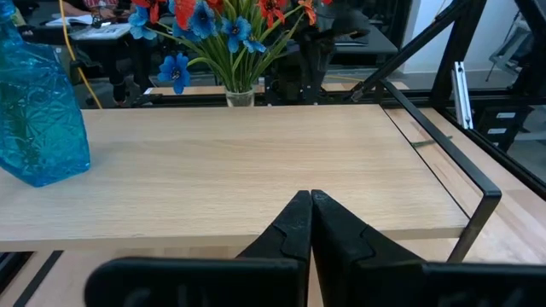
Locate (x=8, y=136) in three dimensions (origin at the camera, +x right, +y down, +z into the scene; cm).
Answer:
(-18.7, -1.4, 19.1)

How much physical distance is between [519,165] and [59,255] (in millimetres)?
727

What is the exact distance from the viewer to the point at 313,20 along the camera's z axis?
421 millimetres

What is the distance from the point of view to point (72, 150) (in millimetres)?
221

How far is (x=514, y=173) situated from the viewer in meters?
0.48

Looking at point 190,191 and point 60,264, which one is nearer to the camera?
point 190,191

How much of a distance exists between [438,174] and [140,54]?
231.5 centimetres

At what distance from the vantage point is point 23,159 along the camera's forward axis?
204 millimetres

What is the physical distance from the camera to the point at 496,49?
2.55 meters

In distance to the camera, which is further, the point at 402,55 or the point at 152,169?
the point at 402,55

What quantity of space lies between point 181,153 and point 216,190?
2.59 inches

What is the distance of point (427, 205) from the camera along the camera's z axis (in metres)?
0.20

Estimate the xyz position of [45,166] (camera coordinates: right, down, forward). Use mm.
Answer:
(-182, 8, 216)

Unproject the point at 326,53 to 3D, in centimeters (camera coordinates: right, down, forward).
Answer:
(8.6, -17.4, 46.5)

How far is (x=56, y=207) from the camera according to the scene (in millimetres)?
203

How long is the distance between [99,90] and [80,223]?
2657mm

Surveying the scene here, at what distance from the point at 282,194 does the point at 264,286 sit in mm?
181

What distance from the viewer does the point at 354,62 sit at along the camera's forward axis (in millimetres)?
903

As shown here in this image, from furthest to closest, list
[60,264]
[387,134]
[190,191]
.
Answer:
[60,264]
[387,134]
[190,191]

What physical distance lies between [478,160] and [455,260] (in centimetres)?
38.4

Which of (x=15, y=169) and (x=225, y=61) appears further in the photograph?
(x=225, y=61)

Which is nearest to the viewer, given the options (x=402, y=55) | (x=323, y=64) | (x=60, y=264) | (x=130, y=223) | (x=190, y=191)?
(x=130, y=223)

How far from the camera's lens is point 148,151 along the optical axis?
26.4cm
